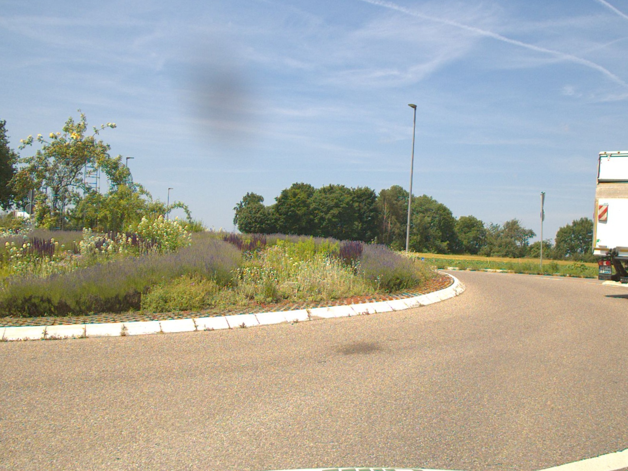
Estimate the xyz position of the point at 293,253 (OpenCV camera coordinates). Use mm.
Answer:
(-510, 448, 16268)

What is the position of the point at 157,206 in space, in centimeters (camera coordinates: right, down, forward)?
(-445, -80, 1833)

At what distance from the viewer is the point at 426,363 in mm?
7392

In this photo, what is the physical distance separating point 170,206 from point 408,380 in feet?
44.4

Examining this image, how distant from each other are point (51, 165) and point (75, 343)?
1272 cm

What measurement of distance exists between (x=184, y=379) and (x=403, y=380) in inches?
90.8

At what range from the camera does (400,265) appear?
14.6 m

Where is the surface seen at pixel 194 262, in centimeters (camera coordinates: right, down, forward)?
(-223, 48, 1198)

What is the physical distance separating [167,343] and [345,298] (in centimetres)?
449

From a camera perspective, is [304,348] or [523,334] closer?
[304,348]

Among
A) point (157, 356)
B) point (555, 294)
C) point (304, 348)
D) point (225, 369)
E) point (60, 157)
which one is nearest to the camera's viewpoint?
point (225, 369)

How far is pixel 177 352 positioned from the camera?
26.2 ft

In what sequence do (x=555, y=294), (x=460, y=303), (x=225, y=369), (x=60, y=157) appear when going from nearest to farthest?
(x=225, y=369) → (x=460, y=303) → (x=555, y=294) → (x=60, y=157)

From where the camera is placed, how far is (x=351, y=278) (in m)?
13.5

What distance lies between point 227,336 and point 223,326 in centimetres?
65

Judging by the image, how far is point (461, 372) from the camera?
691 cm

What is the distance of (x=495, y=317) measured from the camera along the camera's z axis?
37.4 ft

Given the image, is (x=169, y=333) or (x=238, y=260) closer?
(x=169, y=333)

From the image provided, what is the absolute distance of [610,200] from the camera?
16.2 m

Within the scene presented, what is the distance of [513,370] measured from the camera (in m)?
7.26

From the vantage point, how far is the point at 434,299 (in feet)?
43.9

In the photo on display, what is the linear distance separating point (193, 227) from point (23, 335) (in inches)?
393

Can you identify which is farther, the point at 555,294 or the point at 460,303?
the point at 555,294
